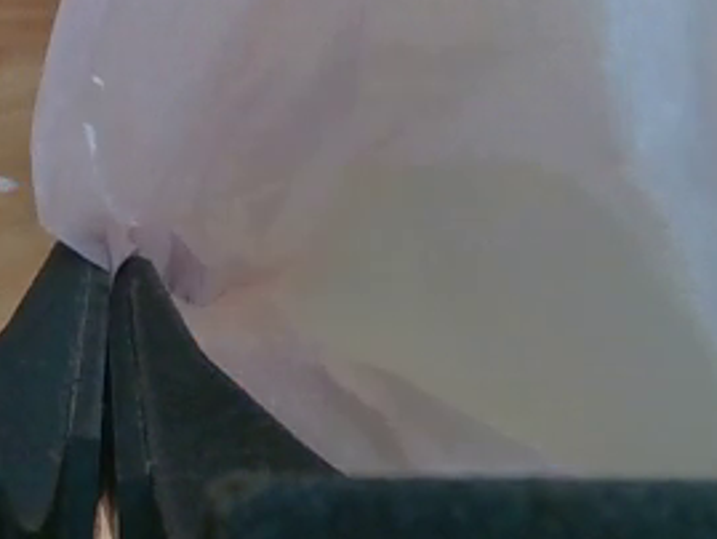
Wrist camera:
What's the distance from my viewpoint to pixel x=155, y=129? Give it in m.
Somewhere near 0.15 m.
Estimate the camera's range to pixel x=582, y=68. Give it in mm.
Close to 185 mm.
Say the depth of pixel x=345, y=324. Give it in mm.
Its depth is about 190 mm.
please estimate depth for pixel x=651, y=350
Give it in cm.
Somewhere near 20 cm.
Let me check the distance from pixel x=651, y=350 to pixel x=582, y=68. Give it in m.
0.05 m
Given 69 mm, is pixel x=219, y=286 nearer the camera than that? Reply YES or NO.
NO
